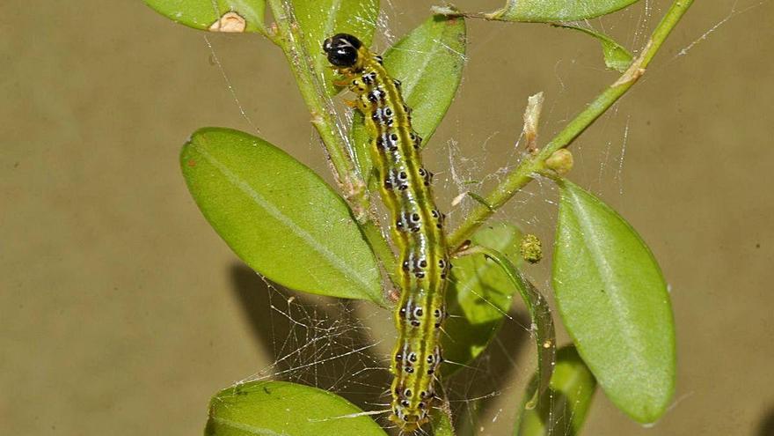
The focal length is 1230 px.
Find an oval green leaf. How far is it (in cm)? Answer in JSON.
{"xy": [615, 304], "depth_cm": 9.4}
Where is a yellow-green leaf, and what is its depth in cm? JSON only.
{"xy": [421, 77], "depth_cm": 10.9}
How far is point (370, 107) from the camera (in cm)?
11.2
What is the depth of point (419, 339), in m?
0.11
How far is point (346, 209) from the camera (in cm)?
10.2
